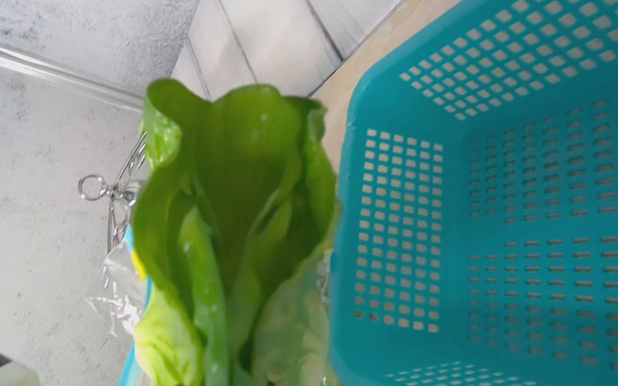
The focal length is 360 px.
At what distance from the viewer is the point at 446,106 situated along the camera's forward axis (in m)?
0.357

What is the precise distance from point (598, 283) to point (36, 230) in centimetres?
74.4

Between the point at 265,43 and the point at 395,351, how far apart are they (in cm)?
48.2

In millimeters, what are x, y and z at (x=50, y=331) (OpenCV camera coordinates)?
(-460, 233, 572)

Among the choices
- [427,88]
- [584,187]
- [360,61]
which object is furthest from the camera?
[360,61]

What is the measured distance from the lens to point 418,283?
34.2 centimetres

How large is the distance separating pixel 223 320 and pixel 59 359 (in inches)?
27.74

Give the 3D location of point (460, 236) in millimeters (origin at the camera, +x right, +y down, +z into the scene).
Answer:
(126, 34, 358)

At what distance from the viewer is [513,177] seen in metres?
0.335

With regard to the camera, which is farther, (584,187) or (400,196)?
(400,196)

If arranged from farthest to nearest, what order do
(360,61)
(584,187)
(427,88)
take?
(360,61) → (427,88) → (584,187)

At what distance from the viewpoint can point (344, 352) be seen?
0.942 feet

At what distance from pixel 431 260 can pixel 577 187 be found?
110mm

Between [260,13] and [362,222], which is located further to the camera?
[260,13]

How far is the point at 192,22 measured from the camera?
593 mm

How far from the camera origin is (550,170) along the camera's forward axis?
314mm

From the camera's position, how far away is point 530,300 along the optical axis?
0.997ft

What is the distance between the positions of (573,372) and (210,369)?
0.284 metres

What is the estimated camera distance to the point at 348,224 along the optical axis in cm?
32.6

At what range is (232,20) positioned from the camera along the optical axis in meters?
0.578

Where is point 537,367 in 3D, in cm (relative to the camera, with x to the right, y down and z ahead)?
(14.8, 10.8, 29.0)

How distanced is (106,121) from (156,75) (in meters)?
0.141
